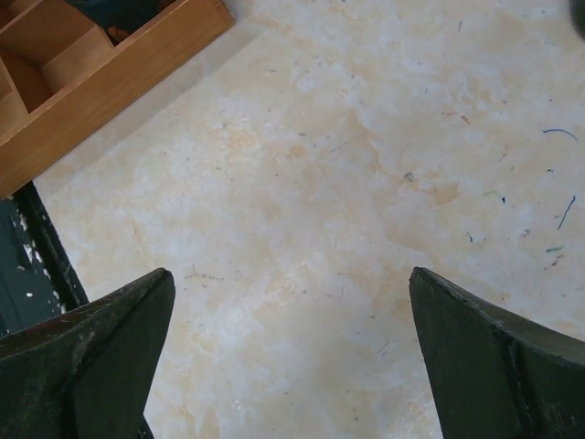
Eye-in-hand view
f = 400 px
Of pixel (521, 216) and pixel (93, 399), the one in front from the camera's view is pixel (93, 399).
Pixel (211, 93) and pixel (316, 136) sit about 10 centimetres from each other.
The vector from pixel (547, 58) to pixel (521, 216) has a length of 11 centimetres.
